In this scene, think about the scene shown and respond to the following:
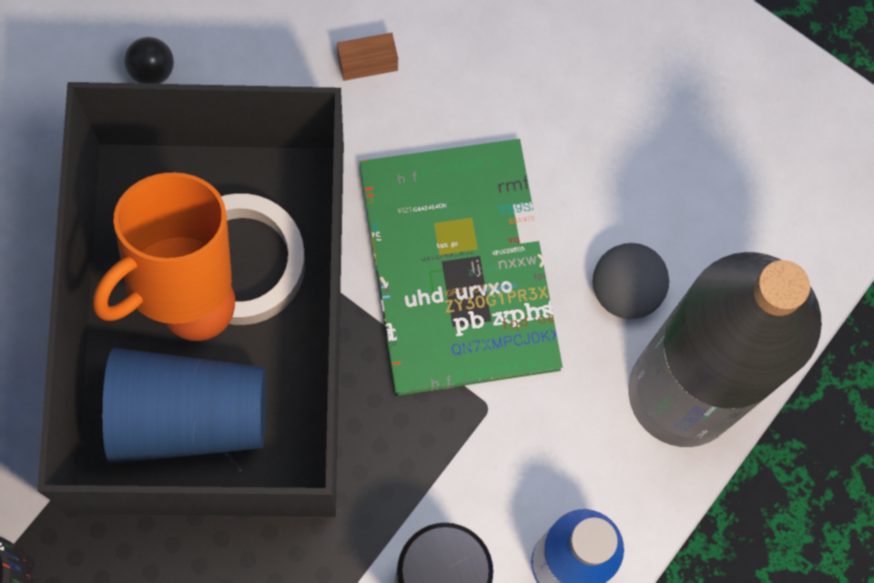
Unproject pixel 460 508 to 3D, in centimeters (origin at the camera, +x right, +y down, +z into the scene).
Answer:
(1.8, 16.6, 119.2)

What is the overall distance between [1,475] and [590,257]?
487 mm

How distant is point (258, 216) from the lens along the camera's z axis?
1233 millimetres

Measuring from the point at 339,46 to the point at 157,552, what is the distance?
424 mm

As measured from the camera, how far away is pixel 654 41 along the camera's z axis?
4.271 feet

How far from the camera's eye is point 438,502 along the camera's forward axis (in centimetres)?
119.3

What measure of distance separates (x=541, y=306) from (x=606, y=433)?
11.1cm

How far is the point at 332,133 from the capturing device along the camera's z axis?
4.031ft

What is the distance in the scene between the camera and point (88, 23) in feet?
4.22

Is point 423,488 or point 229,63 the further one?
point 229,63

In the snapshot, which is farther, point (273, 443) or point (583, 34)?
point (583, 34)

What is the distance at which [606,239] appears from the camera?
1.25 meters

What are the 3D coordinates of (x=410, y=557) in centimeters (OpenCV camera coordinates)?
(-1.8, 18.0, 106.0)

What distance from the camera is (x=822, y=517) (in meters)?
1.96

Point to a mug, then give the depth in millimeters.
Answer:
[168, 231], 1155 millimeters

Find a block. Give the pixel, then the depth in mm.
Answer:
[367, 56], 1260 mm

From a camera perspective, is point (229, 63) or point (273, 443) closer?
point (273, 443)

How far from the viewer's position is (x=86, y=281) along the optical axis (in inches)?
47.59

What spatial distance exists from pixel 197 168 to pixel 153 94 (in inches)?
4.36
